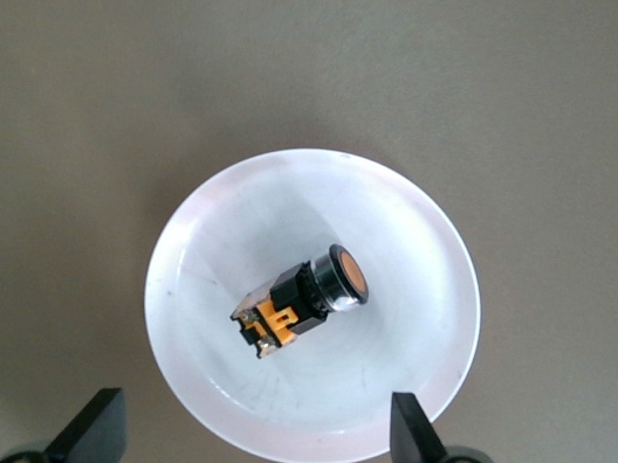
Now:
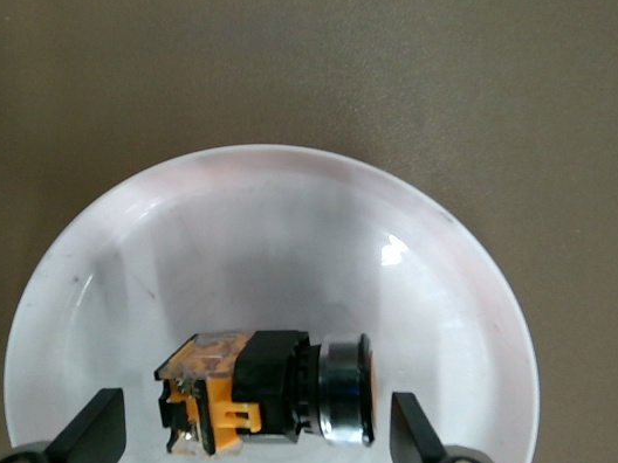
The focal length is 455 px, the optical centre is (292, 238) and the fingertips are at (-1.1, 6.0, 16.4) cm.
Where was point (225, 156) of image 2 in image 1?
[212, 184]
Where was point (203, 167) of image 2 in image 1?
[204, 196]
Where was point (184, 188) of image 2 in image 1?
[201, 212]
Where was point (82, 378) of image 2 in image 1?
[200, 349]
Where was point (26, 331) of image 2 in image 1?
[157, 333]
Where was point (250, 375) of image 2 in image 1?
[279, 294]
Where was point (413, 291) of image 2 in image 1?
[361, 207]
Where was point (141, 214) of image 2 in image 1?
[186, 239]
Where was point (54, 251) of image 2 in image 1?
[150, 280]
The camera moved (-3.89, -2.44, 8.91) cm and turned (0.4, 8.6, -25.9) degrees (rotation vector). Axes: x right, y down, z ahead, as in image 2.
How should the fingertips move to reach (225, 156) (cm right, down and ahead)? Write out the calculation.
Match in image 1: (212, 184)
Lens distortion: small
With the camera's turn undone = (212, 184) rotated by (-0.4, -8.6, 25.9) degrees = (174, 139)
Shift in x = 174 - 225 = -51 px
Pixels from centre = 174 - 292 = -118 px
Depth = (focal length * move right - pixels from centre * move ahead) / shift = (455 * (-3.89) - (-118) * 8.91) / (-51) = (-1769.95 - (-1051.38)) / (-51) = -718.57 / (-51) = 14.1 cm
Right of the camera = (x - centre x) * depth / focal length = (225 - 292) * 14.1 / 455 = -2.1 cm
Down from the camera = (y - centre y) * depth / focal length = (156 - 238) * 14.1 / 455 = -2.5 cm
From the fingertips = (right, down, depth) - fingertips = (-2.1, -2.5, 14.1) - (-1.1, 6.0, 16.4) = (-1.0, -8.5, -2.3) cm
Between the fingers? no
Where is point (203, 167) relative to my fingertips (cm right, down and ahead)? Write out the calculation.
Match in image 1: (204, 196)
Lens distortion: small
With the camera's turn undone = (204, 196) rotated by (-0.4, -8.6, 25.9) degrees = (161, 147)
Shift in x = 161 - 203 = -42 px
Pixels from centre = 161 - 292 = -131 px
Depth = (focal length * move right - pixels from centre * move ahead) / shift = (455 * (-3.89) - (-131) * 8.91) / (-42) = (-1769.95 - (-1167.21)) / (-42) = -602.74 / (-42) = 14.4 cm
Right of the camera = (x - centre x) * depth / focal length = (203 - 292) * 14.4 / 455 = -2.8 cm
Down from the camera = (y - centre y) * depth / focal length = (167 - 238) * 14.4 / 455 = -2.2 cm
From the fingertips = (right, down, depth) - fingertips = (-2.8, -2.2, 14.4) - (-1.1, 6.0, 16.4) = (-1.7, -8.2, -2.0) cm
Between the fingers? no
